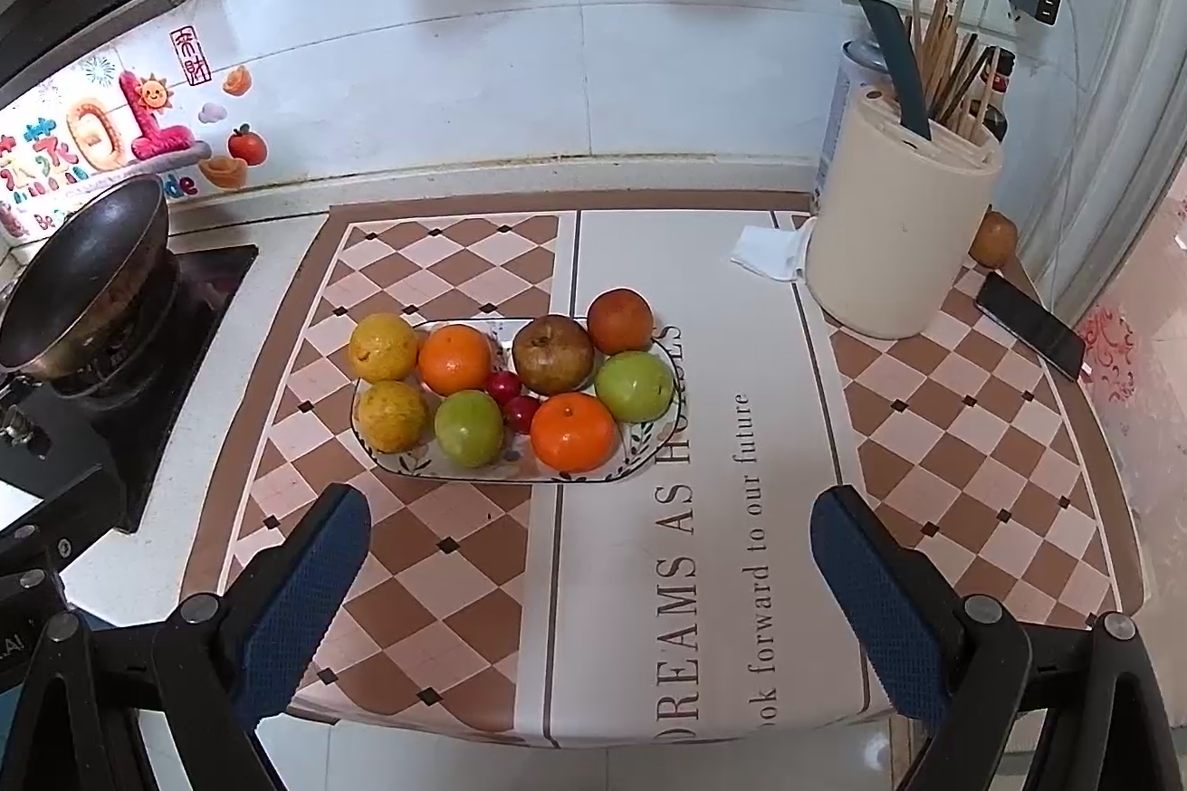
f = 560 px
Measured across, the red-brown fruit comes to 5.3 cm.
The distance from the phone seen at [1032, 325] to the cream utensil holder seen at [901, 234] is 25.6 cm.
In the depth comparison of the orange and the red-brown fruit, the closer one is the red-brown fruit.
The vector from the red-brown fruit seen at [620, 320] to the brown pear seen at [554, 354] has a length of 5.7 cm.
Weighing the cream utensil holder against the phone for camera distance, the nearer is the cream utensil holder.
